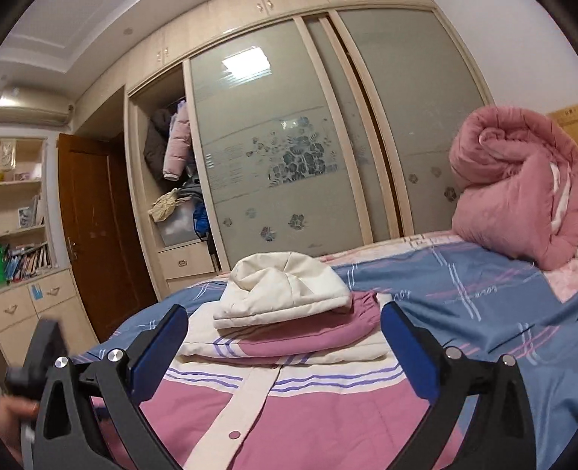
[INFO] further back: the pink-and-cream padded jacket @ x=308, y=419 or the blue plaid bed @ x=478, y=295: the blue plaid bed
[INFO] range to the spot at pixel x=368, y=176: 107.3cm
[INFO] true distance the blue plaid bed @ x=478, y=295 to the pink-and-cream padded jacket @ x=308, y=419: 43.5cm
